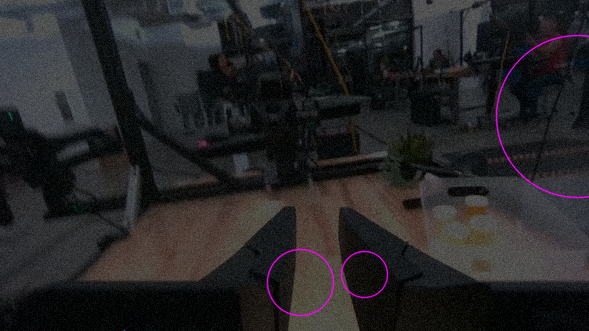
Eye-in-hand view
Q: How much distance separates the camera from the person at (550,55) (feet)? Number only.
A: 11.9
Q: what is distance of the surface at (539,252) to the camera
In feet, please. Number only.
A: 0.9
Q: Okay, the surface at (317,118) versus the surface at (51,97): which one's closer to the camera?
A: surface at (317,118)
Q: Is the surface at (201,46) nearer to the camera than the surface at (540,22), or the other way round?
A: surface at (540,22)
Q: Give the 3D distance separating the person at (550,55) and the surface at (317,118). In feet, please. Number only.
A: 14.8
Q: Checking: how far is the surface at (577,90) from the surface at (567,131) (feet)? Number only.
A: 2.9
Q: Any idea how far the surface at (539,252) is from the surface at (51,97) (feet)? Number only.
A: 17.5
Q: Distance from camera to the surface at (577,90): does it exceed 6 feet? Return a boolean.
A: True
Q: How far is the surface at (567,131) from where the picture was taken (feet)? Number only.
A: 11.4
